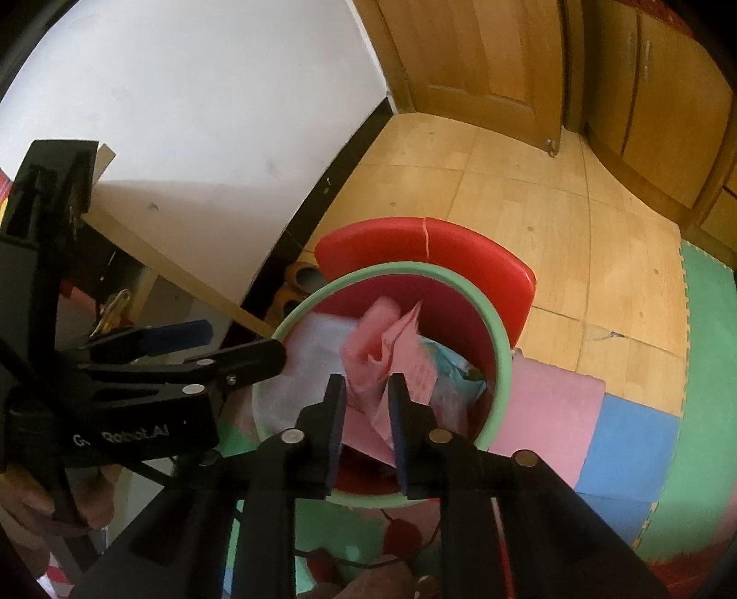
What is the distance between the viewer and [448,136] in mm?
1077

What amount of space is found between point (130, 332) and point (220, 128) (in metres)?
0.773

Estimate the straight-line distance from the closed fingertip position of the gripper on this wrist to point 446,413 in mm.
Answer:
174

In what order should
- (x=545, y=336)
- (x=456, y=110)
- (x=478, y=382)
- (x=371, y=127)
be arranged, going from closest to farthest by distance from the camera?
(x=478, y=382) → (x=545, y=336) → (x=456, y=110) → (x=371, y=127)

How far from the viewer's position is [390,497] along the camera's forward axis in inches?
7.25

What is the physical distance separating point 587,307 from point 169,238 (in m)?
1.162

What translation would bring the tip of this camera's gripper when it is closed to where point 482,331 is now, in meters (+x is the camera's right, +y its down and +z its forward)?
(0.104, -0.016, 0.120)

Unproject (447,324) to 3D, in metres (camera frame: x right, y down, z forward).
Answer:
(0.085, 0.016, 0.303)

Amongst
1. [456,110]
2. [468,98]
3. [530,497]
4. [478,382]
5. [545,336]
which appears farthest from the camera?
[456,110]

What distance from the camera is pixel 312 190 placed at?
100.9 centimetres

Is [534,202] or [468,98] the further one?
[468,98]

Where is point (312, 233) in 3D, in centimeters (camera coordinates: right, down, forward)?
(-22.4, -29.8, 107.5)

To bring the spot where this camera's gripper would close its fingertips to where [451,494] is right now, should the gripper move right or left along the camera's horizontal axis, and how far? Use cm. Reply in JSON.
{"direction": "right", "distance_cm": 1.9}

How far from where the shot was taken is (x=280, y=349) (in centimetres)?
13.3

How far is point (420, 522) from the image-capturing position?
551mm

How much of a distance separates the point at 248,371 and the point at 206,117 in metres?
0.812

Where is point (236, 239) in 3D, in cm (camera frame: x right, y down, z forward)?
(-41.3, -21.8, 79.9)

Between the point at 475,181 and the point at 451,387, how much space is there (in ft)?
2.952

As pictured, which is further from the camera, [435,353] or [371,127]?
[371,127]

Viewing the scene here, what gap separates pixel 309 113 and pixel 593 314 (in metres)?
1.152

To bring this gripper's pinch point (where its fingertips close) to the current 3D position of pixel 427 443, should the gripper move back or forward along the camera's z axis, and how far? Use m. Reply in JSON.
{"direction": "back", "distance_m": 0.054}

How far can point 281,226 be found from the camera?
37.02 inches

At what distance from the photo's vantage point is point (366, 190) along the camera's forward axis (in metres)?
1.080

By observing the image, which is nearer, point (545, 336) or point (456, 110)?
point (545, 336)

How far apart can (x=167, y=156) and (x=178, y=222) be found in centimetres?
18.8

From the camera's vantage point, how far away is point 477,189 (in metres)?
0.904

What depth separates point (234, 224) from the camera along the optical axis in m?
0.775
